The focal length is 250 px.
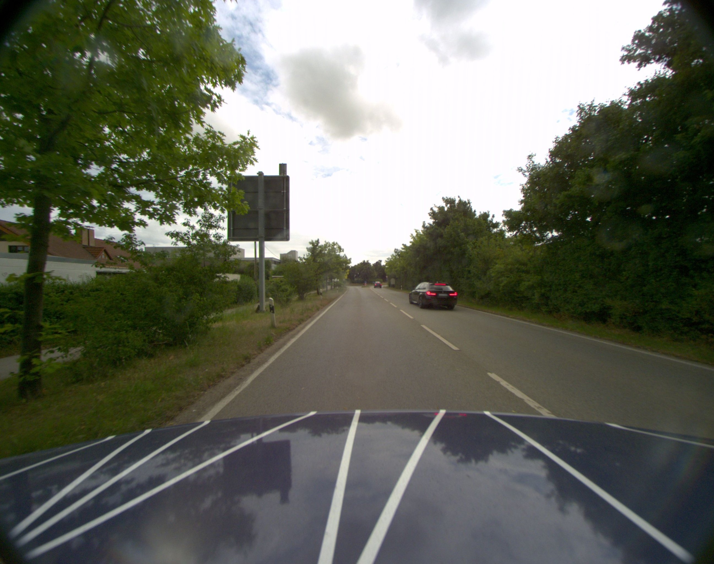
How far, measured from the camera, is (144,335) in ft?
16.8

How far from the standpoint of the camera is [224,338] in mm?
7114

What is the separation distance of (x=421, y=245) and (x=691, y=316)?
20089mm

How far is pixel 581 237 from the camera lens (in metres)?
8.81

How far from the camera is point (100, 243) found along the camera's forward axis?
4.82 meters

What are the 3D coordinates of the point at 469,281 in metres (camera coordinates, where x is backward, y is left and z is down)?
(-17.04, -7.54, -0.24)

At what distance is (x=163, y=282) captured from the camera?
5.68 metres

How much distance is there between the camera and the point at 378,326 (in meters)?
8.87

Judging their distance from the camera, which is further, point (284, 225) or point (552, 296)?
point (284, 225)

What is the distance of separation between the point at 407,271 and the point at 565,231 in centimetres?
3546

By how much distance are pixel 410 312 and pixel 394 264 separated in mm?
44063

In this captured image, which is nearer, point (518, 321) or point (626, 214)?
point (626, 214)

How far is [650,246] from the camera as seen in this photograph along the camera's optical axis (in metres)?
6.69

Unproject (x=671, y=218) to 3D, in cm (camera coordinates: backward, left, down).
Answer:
(-622, -778, -164)

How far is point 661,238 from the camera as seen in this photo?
6.77 m

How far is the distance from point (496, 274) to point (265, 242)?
12255 millimetres

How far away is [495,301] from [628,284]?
735cm

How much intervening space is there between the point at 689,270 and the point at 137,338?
13.4 metres

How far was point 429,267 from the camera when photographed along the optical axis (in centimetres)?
2726

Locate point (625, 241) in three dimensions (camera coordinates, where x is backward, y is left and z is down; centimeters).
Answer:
(-862, -918, -150)

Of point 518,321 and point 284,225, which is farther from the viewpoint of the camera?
point 284,225

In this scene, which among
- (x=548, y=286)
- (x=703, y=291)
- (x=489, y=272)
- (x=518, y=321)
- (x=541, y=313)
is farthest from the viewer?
(x=489, y=272)

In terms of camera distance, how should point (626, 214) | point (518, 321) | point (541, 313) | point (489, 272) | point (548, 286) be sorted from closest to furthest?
point (626, 214)
point (518, 321)
point (548, 286)
point (541, 313)
point (489, 272)
